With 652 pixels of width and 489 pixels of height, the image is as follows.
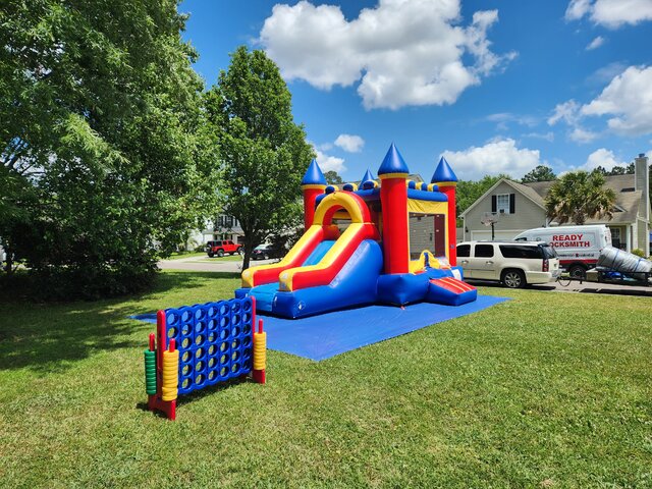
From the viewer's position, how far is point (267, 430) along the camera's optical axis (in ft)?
12.9

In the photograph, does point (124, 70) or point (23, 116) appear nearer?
point (23, 116)

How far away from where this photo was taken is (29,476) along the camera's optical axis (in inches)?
126

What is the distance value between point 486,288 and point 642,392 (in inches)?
398

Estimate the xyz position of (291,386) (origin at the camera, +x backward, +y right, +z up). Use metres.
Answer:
(-5.05, -0.43, -1.79)

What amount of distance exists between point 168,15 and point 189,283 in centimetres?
1100

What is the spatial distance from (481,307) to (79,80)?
32.9ft

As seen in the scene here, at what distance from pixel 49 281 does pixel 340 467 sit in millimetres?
12622

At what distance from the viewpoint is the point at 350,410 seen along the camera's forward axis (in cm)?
435

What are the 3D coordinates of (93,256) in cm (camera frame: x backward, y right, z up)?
(-1310, -759, -38)

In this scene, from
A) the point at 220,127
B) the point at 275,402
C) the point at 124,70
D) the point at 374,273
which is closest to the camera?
the point at 275,402

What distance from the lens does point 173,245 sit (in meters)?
13.7

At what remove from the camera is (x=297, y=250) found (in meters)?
11.6

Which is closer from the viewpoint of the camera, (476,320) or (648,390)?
(648,390)

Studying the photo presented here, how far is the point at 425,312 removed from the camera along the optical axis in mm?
9906

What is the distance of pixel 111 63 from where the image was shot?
6141 mm

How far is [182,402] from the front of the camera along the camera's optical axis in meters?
4.60

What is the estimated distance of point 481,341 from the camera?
7.05m

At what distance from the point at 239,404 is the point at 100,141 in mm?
4279

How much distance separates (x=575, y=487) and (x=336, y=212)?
424 inches

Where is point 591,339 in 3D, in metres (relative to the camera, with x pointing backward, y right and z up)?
(-7.14, 4.71, -1.69)

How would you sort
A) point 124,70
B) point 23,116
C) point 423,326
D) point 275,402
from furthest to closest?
point 423,326, point 124,70, point 23,116, point 275,402

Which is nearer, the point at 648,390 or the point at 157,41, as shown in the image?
the point at 648,390
